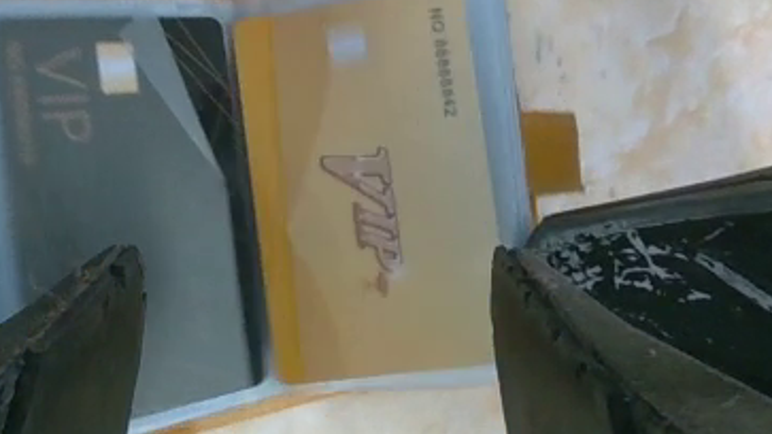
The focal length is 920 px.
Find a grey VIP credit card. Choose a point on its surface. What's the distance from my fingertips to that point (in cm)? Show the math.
Where the fingertips would meet: pixel (314, 273), depth ≈ 14.9 cm
Grey VIP credit card: pixel (128, 164), depth ≈ 19.9 cm
Forward = object depth - fingertip depth = 19.9 - 14.9 = 5.0 cm
Right of the fingertips ≈ -4.0 cm
Down from the fingertips ≈ -1.7 cm
Straight-line distance = sqrt(forward^2 + right^2 + down^2) = sqrt(5.0^2 + (-4.0)^2 + (-1.7)^2) = 6.6 cm
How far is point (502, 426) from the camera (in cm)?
25.8
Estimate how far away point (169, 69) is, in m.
0.205
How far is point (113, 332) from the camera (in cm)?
12.9
